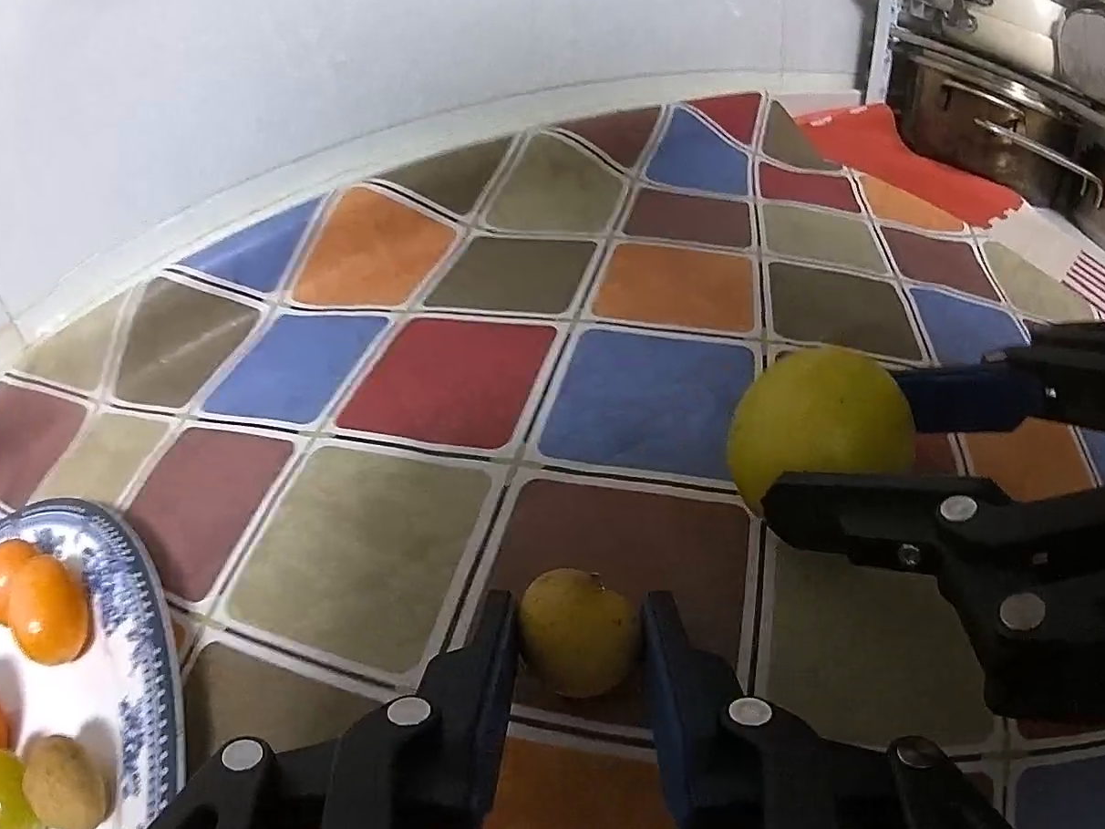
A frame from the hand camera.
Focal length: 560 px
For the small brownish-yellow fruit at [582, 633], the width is 28 mm.
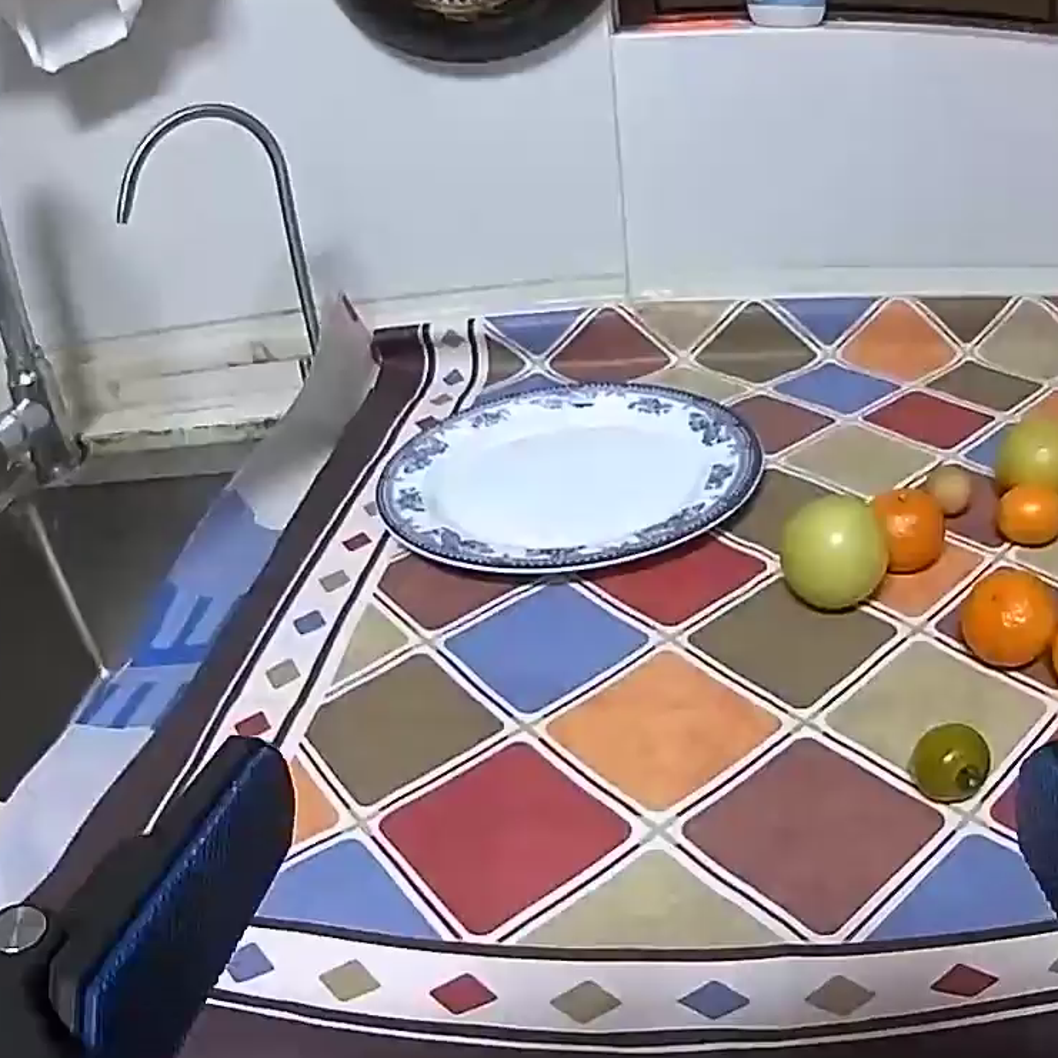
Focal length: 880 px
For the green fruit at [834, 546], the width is 47 mm.
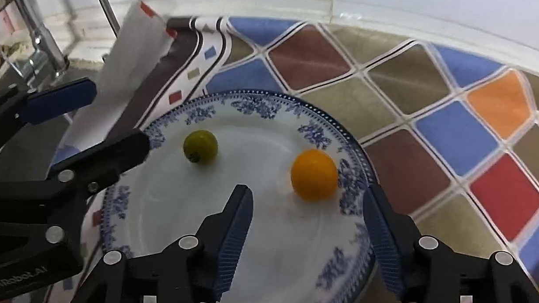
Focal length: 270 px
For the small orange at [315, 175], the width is 32 mm.
